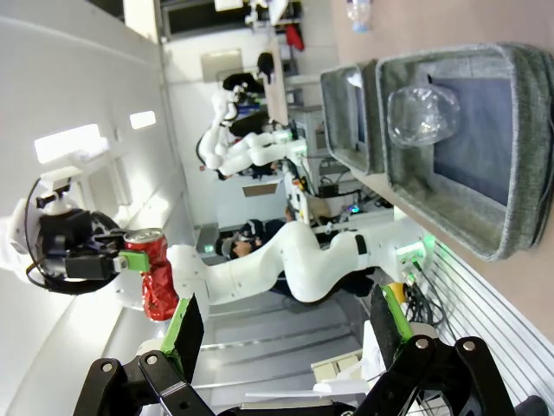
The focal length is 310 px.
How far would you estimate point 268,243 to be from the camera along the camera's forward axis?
34.36 inches

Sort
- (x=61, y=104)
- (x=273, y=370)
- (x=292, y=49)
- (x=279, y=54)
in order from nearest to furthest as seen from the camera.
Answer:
(x=279, y=54), (x=61, y=104), (x=273, y=370), (x=292, y=49)

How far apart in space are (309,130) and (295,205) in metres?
0.83

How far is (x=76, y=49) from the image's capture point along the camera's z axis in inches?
90.28

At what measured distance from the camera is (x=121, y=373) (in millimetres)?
92

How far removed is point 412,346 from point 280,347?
13.578 ft

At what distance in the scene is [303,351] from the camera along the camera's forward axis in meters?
3.80

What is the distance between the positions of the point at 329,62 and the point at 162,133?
10.120 ft

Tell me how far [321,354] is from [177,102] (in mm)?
4954

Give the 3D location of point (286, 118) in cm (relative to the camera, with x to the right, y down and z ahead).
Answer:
(7.3, -66.1, 205.4)

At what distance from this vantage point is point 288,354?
3780 millimetres

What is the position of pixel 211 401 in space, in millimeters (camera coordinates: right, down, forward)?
(-732, 2095, 3126)

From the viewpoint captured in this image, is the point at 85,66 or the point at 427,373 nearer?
the point at 427,373

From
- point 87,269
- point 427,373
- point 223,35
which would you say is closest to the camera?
point 427,373

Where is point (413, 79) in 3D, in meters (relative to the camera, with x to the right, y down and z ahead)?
(0.222, -0.222, 0.445)

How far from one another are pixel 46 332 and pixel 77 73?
2262mm

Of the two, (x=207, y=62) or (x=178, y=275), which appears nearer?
(x=178, y=275)

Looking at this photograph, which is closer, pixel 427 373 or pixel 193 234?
pixel 427 373

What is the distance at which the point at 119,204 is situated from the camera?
2.91 metres

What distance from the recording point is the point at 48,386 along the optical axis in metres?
1.39

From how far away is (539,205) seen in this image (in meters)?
0.24

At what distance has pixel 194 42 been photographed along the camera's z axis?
204.01 inches

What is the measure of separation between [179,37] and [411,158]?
19.882 ft
